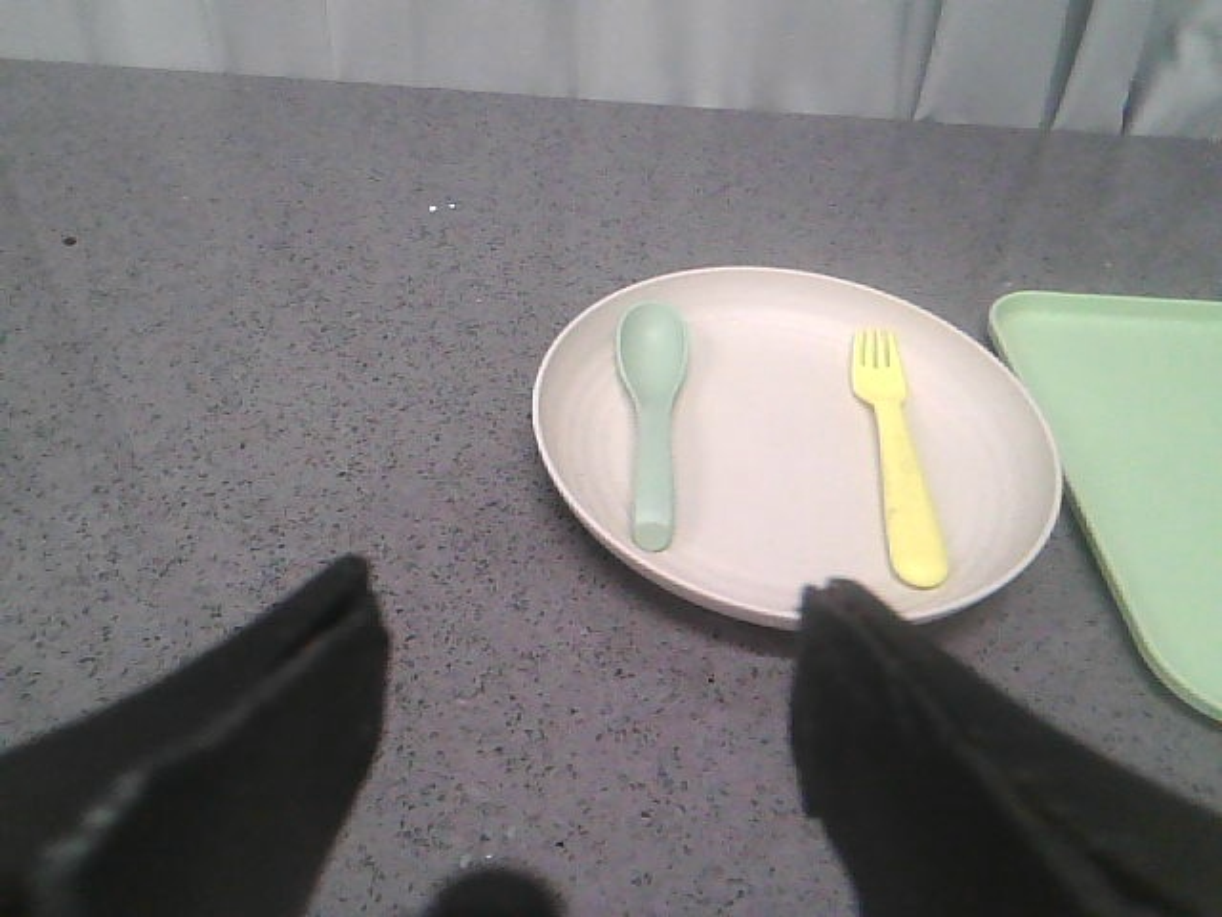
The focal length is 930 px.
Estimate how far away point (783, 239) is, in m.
0.574
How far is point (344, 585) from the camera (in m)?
0.101
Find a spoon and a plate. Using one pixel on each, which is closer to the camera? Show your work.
Spoon: pixel (652, 339), depth: about 45.6 cm
Plate: pixel (778, 507), depth: about 40.2 cm
Compare the depths: 40.2 < 45.6
Closer to the camera: plate
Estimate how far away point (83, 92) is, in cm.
67.2
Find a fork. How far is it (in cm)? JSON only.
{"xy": [913, 535], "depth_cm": 37.9}
